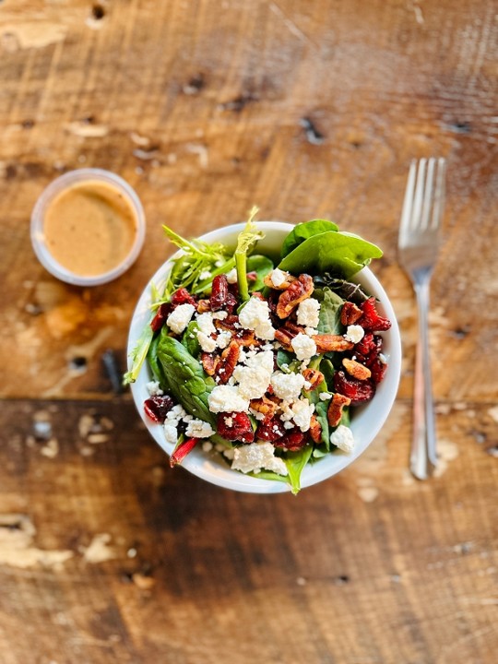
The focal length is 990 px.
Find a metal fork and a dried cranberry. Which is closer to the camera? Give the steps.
Metal fork: at (420, 274), depth ≈ 61.4 cm
Dried cranberry: at (353, 387), depth ≈ 51.0 cm
Comparison: 51.0 < 61.4
Closer to the camera: dried cranberry
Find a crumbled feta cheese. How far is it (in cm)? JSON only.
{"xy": [257, 458], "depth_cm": 50.6}
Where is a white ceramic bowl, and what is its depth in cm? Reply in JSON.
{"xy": [361, 415], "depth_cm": 52.7}
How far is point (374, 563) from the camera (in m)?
0.63
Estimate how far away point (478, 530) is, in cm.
62.4
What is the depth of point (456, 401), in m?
0.62
